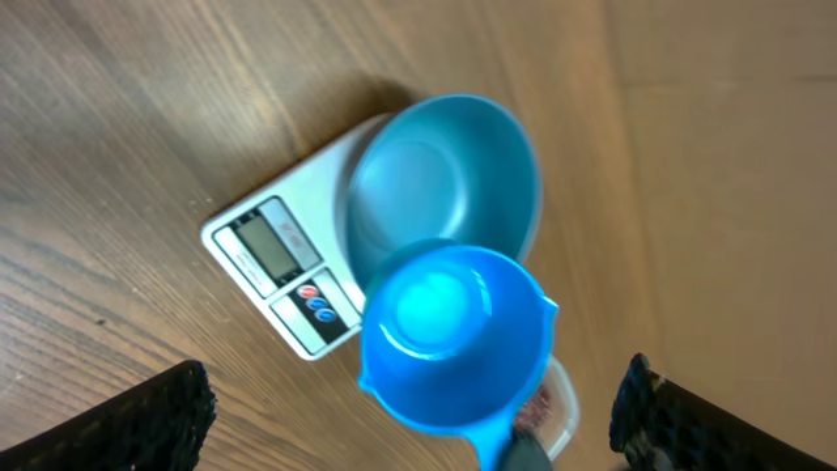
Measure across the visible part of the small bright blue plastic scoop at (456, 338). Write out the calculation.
Actual span ≈ 8.2 cm
Opposite edges: (406, 424), (504, 256)
Apparent span = √((504 - 406)² + (424 - 256)²) = 194 px
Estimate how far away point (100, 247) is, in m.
0.277
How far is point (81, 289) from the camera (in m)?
0.278
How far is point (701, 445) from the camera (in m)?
0.071
